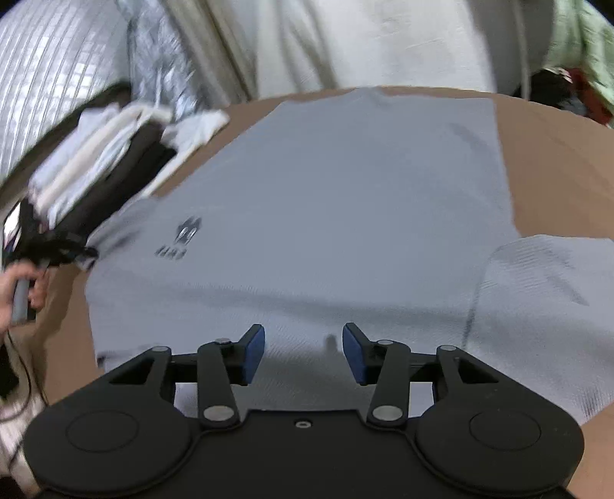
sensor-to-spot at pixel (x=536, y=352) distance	144 mm.
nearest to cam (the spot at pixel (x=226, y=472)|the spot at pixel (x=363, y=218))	The spot at pixel (x=226, y=472).
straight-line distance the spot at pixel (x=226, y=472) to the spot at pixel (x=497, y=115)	562 mm.
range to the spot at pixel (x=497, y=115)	350 mm.
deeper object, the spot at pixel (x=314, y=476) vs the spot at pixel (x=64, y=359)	The spot at pixel (x=64, y=359).
